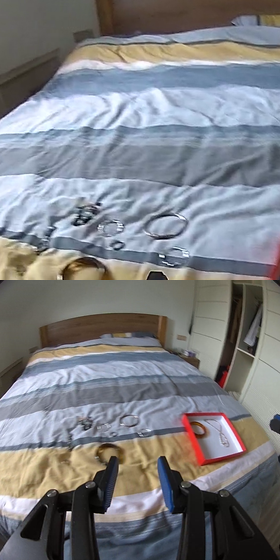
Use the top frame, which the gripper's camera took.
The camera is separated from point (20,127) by 1.187 m.
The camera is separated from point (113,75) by 1.547 m.
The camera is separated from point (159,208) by 0.585 m.
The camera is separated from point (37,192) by 0.715 m.
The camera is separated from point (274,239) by 0.440 m.
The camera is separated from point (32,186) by 0.741 m.
